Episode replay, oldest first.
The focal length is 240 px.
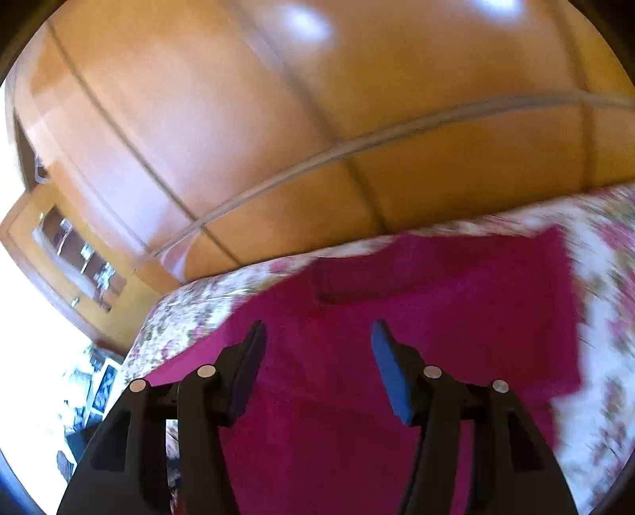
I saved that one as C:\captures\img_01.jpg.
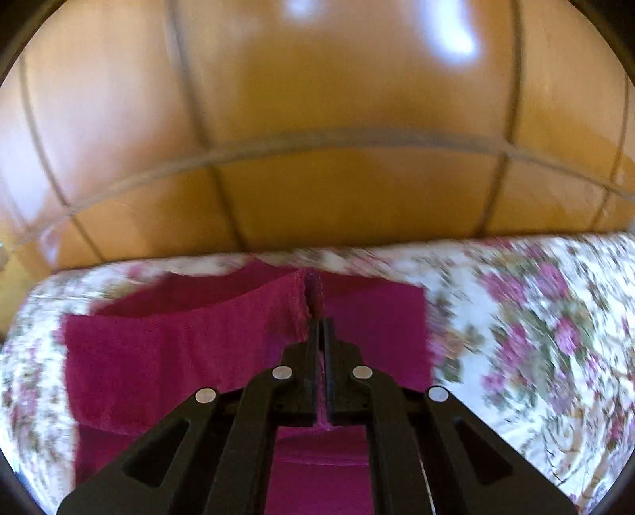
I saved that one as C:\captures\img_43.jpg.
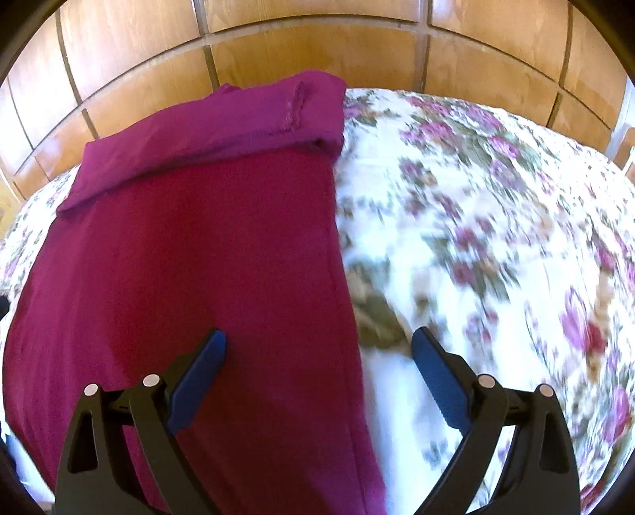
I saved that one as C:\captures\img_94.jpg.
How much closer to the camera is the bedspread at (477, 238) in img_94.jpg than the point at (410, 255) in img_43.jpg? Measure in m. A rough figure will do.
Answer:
0.12 m
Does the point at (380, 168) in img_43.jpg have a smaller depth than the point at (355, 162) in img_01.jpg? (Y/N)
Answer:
Y
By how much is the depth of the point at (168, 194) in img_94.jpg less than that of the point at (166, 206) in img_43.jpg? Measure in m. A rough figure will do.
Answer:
0.08 m
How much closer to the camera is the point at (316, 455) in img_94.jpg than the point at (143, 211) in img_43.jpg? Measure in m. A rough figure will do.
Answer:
0.17 m
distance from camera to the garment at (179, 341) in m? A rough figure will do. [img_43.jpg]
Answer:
0.21 m
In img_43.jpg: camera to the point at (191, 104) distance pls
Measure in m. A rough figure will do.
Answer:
0.16 m
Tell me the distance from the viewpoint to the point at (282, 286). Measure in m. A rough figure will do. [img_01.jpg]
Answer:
0.34 m
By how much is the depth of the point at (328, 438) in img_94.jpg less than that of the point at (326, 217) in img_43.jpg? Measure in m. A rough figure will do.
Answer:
0.19 m
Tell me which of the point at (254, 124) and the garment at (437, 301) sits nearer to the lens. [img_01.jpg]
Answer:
the garment at (437, 301)
